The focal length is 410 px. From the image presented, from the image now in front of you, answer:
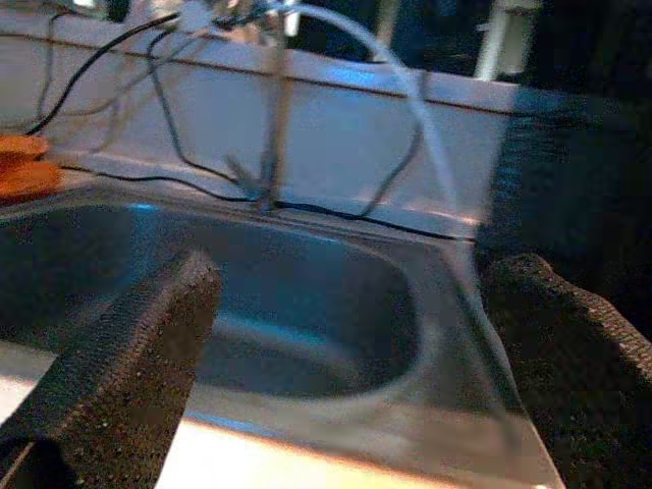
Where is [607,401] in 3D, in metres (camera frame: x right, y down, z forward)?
(0.045, 0.026, 0.065)

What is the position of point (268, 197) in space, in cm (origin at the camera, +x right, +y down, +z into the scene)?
(-8.4, -6.0, 59.9)

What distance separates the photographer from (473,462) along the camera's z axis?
211 millimetres

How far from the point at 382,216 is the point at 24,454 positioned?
60.4 centimetres

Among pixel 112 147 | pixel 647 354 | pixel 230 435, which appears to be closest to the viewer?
pixel 647 354

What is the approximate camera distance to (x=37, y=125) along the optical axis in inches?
25.52

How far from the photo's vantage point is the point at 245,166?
635 mm

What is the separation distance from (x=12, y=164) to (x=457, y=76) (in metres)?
0.580

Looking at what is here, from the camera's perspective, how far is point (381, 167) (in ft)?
2.039

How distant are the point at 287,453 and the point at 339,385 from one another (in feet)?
1.134

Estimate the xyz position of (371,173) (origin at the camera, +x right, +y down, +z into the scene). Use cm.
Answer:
(6.9, -9.9, 62.7)

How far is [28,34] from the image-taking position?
0.608 m

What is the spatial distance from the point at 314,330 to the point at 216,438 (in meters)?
0.388

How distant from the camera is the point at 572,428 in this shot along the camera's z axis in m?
0.072

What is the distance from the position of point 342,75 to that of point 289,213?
0.212m

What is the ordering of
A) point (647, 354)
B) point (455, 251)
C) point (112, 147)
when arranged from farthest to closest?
point (112, 147) > point (455, 251) > point (647, 354)

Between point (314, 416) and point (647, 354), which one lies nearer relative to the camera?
point (647, 354)

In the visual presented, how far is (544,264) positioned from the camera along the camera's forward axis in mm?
90

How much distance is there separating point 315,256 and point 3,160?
0.393 metres

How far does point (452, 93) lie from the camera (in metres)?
0.563

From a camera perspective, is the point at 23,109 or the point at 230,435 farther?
the point at 23,109

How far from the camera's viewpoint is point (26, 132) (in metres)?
0.661

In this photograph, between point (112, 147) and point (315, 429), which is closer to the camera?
point (315, 429)
